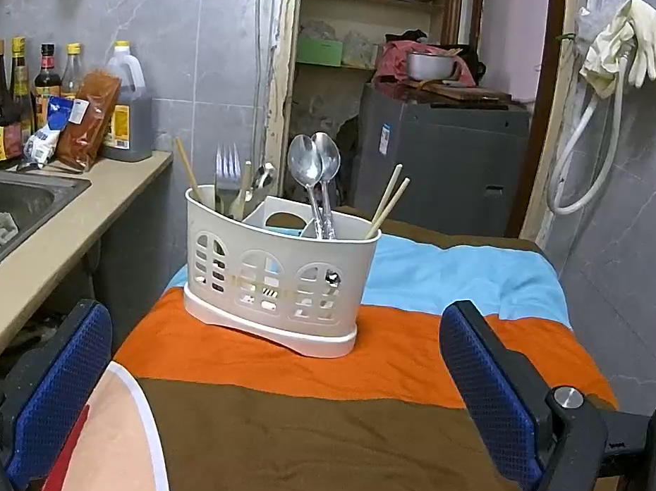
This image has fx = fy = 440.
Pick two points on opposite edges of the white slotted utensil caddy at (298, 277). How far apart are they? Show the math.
Actual size ~ 17.3 cm
Edges: (188, 250), (362, 293)
Size in the image = sqrt((362 - 188)**2 + (293 - 250)**2) = 179 px
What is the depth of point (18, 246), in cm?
52.5
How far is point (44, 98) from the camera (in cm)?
88.0
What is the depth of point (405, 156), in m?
1.312
